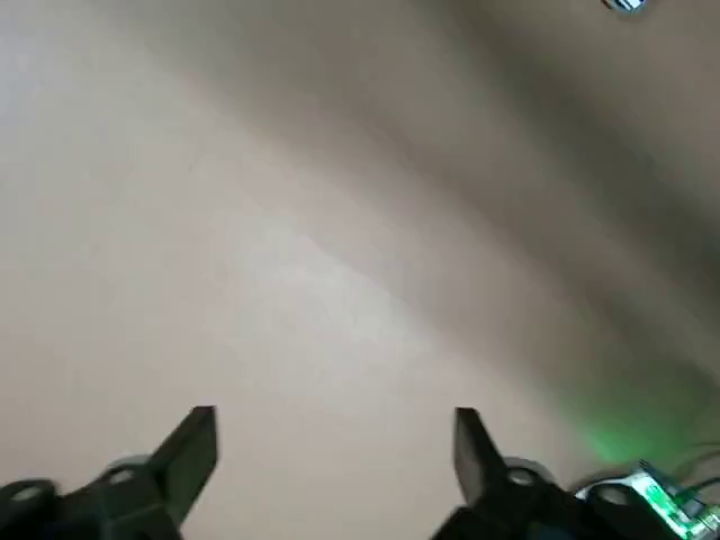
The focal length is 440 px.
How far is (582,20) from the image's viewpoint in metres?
0.424

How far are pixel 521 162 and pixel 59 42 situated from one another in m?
0.445

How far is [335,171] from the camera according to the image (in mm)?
437

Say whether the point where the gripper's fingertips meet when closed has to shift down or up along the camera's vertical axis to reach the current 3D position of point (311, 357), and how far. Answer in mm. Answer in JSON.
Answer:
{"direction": "down", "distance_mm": 41}

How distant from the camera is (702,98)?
1.519 feet

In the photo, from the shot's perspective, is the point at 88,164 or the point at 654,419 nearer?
the point at 88,164

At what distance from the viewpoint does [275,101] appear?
1.347 feet

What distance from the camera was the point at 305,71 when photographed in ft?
1.332

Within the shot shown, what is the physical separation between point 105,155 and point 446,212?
33.8 cm

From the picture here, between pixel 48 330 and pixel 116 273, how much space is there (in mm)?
95

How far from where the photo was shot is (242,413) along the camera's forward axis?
0.506 metres

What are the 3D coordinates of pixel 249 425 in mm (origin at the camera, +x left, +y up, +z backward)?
(133, -176, -512)

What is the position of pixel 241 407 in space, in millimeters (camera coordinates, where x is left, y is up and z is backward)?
(140, -152, -504)

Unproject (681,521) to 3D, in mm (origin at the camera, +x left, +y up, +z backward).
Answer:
(-448, -344, -609)

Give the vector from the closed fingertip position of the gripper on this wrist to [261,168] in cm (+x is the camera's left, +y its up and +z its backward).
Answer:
(9.0, 15.6, -27.1)

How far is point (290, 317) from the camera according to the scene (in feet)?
1.568

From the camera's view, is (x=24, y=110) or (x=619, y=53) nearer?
(x=24, y=110)

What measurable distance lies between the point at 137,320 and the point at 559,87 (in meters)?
0.498

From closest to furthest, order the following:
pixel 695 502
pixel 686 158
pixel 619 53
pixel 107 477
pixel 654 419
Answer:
pixel 107 477 < pixel 619 53 < pixel 686 158 < pixel 654 419 < pixel 695 502

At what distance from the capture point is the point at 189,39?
1.266 feet

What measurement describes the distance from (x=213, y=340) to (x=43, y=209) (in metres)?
0.204

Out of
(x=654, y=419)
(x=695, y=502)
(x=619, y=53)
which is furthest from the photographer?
(x=695, y=502)

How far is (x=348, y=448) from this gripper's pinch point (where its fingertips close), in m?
0.417

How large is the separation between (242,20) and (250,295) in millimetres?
261

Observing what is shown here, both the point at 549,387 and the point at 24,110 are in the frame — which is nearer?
the point at 24,110

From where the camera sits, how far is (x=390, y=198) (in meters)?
0.453

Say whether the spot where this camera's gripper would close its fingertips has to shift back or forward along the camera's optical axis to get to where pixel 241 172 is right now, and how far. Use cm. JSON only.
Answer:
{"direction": "forward", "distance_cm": 27.0}
